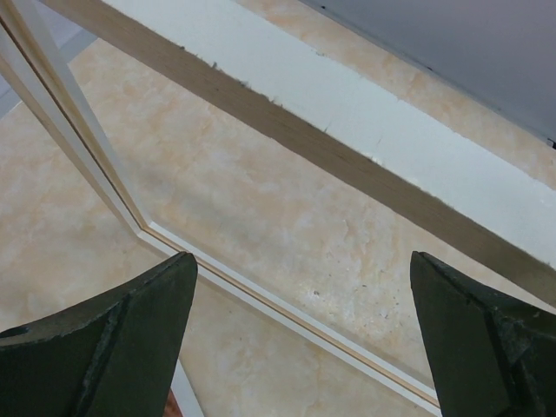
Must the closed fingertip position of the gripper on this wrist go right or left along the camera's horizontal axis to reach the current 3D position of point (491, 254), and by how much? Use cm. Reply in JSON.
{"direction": "right", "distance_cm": 5.6}

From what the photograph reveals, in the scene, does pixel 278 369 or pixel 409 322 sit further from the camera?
pixel 409 322

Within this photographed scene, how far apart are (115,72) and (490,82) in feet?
1.782

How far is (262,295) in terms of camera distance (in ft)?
1.308

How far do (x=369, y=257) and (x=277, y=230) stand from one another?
0.112m

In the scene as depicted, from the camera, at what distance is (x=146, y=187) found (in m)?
0.425

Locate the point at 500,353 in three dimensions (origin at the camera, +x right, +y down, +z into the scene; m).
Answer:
(0.048, 0.031, 0.077)

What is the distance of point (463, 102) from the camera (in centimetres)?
54.1

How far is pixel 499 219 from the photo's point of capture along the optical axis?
0.103 m

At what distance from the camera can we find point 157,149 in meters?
0.444

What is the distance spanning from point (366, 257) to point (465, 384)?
0.341m

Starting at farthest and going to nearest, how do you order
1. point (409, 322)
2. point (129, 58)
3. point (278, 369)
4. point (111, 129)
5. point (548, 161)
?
point (548, 161)
point (129, 58)
point (111, 129)
point (409, 322)
point (278, 369)

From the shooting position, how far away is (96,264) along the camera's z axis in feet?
1.277

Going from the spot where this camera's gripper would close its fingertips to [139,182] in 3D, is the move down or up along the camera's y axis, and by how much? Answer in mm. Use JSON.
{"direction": "up", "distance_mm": 49}

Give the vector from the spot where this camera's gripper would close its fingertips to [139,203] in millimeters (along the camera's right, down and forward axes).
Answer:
(-143, -24, 223)

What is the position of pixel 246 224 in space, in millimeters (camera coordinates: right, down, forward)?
(-35, 18, 426)

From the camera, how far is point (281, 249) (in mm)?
421

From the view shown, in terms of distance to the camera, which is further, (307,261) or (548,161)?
(548,161)

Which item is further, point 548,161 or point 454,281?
point 548,161

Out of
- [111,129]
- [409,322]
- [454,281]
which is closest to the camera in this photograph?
[454,281]

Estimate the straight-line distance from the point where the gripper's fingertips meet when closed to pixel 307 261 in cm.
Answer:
27.5

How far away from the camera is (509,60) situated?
52.9 cm

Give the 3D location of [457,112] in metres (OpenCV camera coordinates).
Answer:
(0.263, -0.140, 0.532)

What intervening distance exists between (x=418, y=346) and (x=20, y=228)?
17.08 inches

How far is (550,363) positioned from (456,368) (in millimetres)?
43

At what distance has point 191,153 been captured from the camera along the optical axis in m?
0.448

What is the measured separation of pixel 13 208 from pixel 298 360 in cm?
33.1
